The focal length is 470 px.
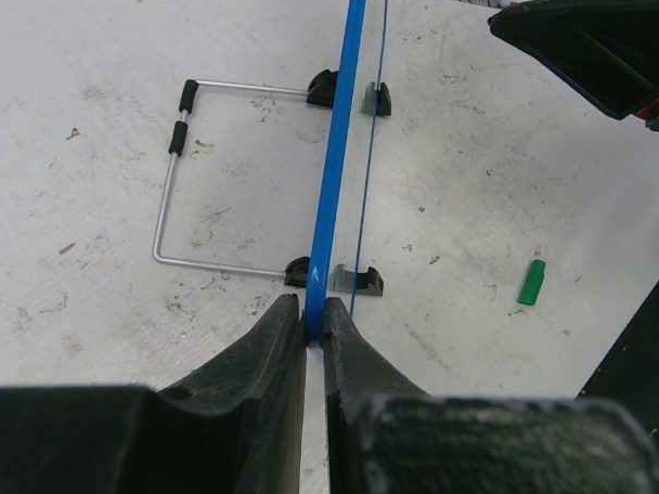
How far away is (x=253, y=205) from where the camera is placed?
368 millimetres

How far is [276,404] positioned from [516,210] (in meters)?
0.384

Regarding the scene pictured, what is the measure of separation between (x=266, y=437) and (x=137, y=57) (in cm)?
40.1

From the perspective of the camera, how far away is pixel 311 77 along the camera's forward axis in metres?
0.416

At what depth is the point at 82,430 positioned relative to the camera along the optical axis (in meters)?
0.032

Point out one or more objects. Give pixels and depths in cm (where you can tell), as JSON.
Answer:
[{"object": "wire stand", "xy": [166, 204]}, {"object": "green cap", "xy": [531, 283], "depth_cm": 38.8}]

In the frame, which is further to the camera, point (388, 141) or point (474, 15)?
point (474, 15)

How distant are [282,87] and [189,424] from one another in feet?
1.303

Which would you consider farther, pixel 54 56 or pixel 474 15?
pixel 474 15

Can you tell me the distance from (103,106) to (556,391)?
0.425 metres

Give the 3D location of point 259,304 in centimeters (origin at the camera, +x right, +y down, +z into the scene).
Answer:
(-5.2, 4.3, 34.5)

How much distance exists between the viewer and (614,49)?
214 mm

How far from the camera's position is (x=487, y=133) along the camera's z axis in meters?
0.434

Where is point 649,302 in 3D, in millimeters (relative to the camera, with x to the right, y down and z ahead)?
(283, 49, 411)

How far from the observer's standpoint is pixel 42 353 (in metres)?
0.307

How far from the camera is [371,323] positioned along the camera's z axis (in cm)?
35.7

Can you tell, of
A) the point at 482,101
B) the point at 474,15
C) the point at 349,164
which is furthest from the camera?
the point at 474,15

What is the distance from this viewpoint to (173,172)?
1.194 ft
